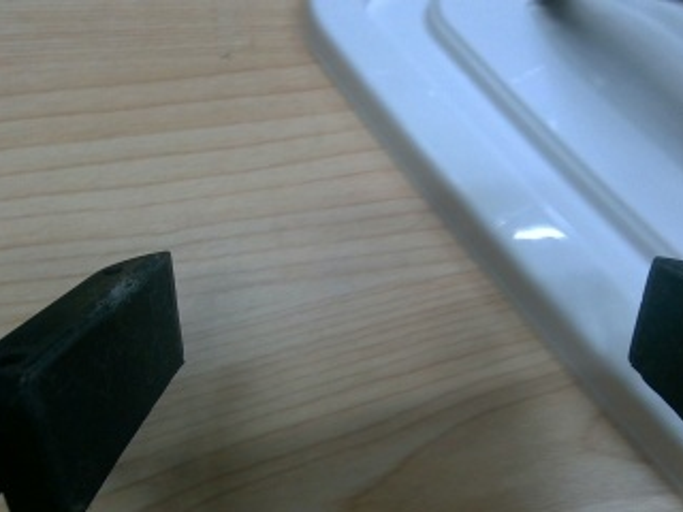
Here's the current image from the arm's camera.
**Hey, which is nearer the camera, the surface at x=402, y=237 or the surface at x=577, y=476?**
The surface at x=577, y=476

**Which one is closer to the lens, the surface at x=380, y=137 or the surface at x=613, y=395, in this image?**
The surface at x=613, y=395

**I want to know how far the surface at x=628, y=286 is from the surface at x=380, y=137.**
Roughly 8.4 centimeters

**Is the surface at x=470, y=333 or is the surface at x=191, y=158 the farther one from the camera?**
The surface at x=191, y=158

